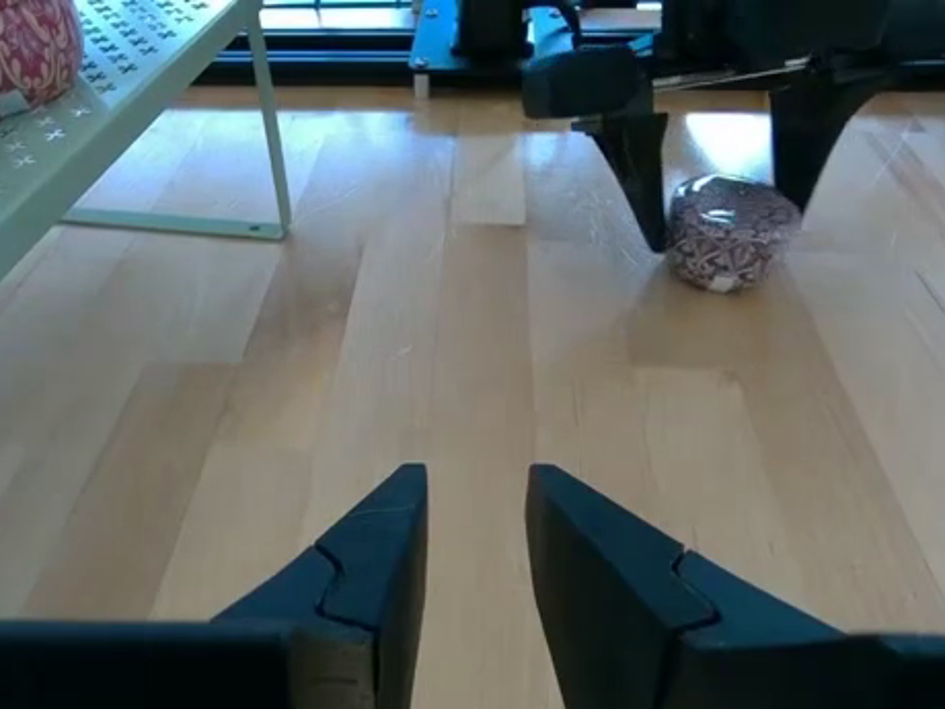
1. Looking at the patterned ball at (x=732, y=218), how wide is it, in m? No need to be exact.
0.05 meters
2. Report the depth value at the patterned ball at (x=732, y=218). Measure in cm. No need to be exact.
32 centimeters
